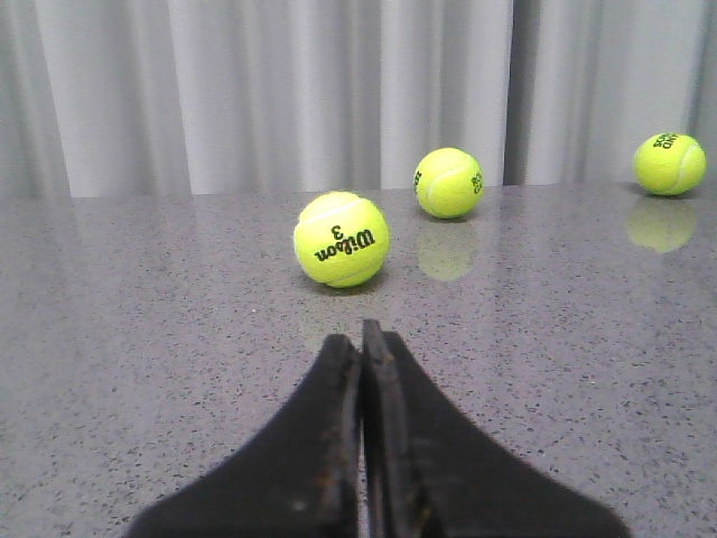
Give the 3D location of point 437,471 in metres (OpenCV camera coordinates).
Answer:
(0.010, 0.028, 0.068)

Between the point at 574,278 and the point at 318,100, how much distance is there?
35.8 cm

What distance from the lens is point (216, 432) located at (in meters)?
0.25

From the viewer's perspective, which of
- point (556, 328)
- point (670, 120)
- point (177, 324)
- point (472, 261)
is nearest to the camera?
point (556, 328)

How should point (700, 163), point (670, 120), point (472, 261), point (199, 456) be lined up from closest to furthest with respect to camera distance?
point (199, 456)
point (472, 261)
point (700, 163)
point (670, 120)

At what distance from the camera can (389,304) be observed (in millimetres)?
370

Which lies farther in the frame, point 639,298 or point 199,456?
point 639,298

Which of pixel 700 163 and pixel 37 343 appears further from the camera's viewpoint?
pixel 700 163

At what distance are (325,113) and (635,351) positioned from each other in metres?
0.44

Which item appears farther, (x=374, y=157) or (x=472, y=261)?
(x=374, y=157)

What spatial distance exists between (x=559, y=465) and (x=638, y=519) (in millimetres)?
34

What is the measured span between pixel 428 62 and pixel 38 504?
0.56m

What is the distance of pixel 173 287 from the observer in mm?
409

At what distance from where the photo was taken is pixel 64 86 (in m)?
0.61

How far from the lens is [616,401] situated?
265mm

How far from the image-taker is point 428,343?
0.32m

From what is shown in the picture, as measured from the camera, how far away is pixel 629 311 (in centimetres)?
35.1

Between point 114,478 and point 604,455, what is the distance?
20.3 centimetres

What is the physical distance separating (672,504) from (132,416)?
23.4 cm

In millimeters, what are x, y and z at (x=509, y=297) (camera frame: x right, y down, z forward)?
(102, 36, 375)

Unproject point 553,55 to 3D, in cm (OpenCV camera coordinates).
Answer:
(21.7, -21.0, 61.8)

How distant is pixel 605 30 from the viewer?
637 mm

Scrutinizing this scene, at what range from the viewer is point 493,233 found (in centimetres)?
50.1
